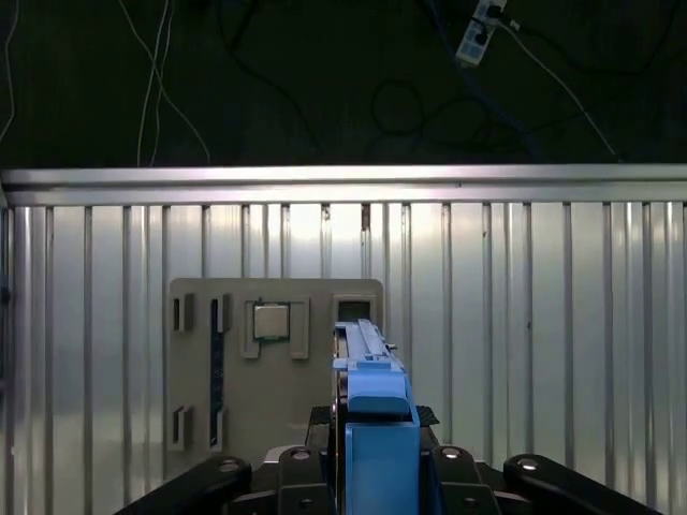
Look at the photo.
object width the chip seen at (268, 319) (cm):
3.3
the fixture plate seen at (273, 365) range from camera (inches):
16.3
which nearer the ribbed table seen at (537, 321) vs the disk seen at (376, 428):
disk
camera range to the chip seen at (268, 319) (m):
0.405
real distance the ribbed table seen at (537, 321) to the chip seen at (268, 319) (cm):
26.4
